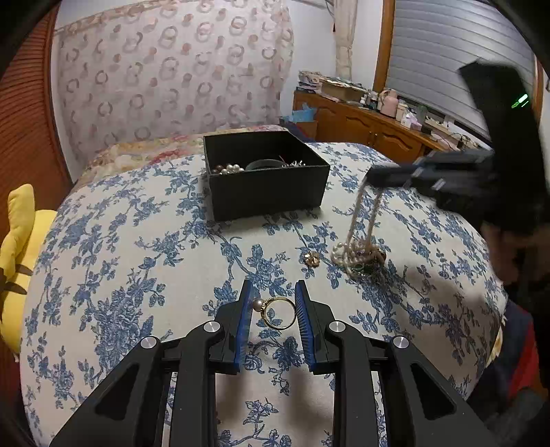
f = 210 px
Range to the wooden cabinet near (x=364, y=124)?
=> 135.3 cm
Range to the flowered cloth near (x=138, y=261)?
=> 17.2 cm
Range to the black box near (x=268, y=193)?
=> 21.5 cm
Range to the small gold charm near (x=313, y=259)?
=> 19.2 cm
Range to pixel (x=164, y=116)?
=> 155.0 cm
Range to pixel (x=295, y=373)?
=> 12.0 cm
Range to pixel (x=208, y=97)?
=> 162.5 cm
